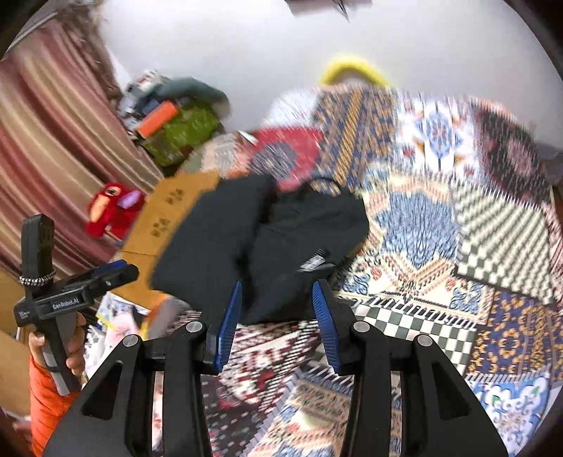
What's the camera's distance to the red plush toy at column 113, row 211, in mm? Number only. 786
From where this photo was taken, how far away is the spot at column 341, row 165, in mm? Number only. 330
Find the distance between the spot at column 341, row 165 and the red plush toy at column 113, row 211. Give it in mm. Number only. 958
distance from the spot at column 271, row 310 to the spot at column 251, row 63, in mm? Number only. 1329
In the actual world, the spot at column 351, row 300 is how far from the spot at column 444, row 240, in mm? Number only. 133
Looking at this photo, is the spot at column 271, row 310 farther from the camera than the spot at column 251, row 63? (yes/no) No
